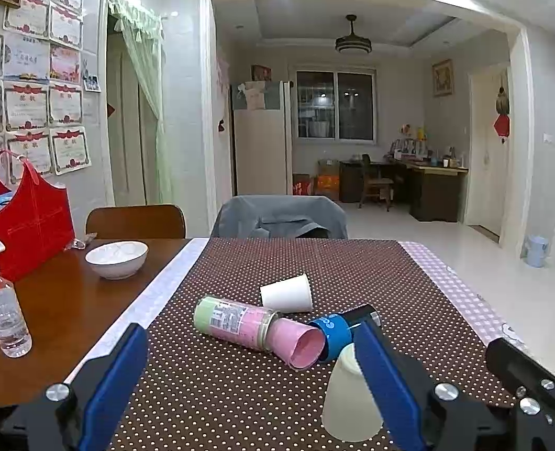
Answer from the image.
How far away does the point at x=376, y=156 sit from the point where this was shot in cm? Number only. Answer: 513.3
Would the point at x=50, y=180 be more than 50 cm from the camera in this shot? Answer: Yes
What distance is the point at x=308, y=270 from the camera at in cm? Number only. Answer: 77.7
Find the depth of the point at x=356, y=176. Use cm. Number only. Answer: 480.6
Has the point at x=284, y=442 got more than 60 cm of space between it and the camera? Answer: No
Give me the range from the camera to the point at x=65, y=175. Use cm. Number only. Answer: 119.6
